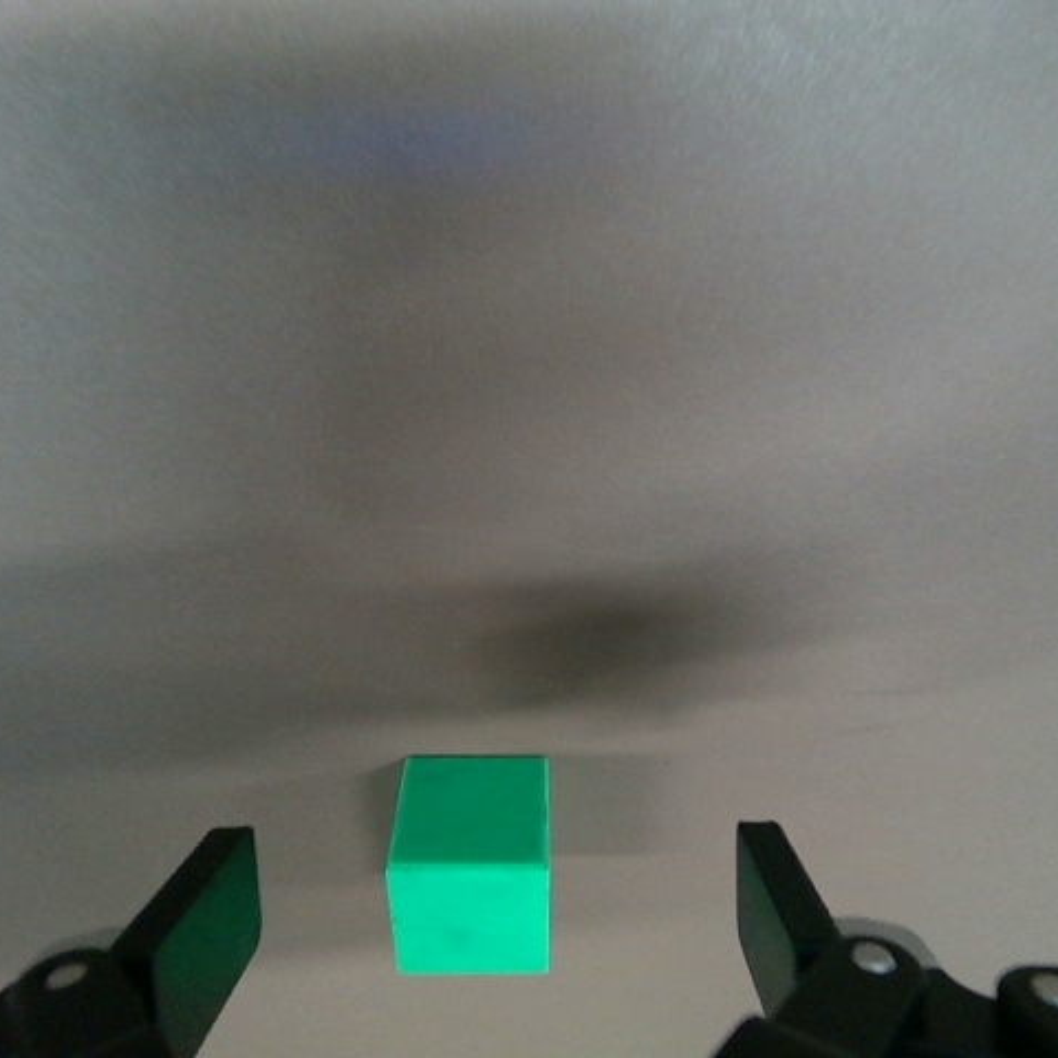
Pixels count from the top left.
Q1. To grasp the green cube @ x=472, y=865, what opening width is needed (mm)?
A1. About 35mm

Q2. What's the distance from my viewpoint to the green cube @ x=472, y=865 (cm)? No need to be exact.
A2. About 18cm

